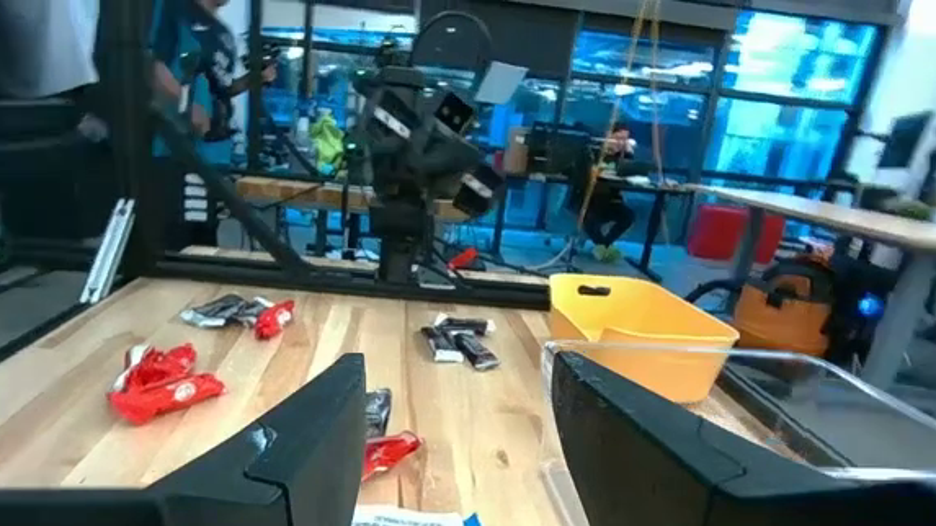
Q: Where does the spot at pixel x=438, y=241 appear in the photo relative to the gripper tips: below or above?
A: The spot at pixel x=438, y=241 appears above the gripper tips in the photo.
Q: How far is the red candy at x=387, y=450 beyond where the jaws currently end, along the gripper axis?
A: Looks like 221 mm.
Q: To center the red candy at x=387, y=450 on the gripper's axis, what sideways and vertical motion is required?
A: I'd say 38 mm to the left and 184 mm down.
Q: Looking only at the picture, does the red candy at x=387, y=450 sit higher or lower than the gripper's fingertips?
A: The red candy at x=387, y=450 is lower in the picture.
